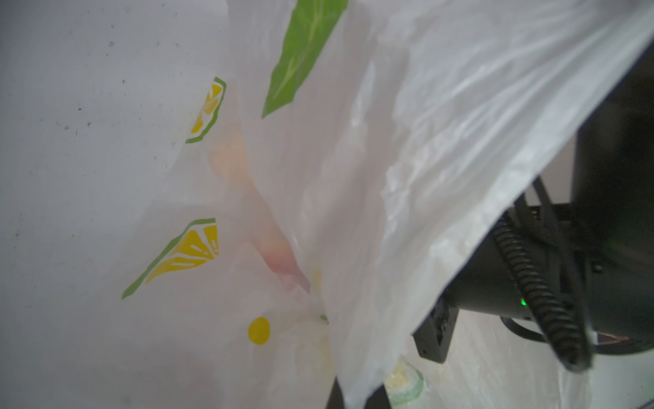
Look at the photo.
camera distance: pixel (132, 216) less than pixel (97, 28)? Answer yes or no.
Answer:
yes
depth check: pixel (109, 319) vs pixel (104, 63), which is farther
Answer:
Farther: pixel (104, 63)
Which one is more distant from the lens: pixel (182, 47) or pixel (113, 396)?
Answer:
The more distant is pixel (182, 47).
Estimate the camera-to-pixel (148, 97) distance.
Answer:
About 23.3 cm.
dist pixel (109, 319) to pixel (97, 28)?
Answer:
Approximately 27.5 cm.
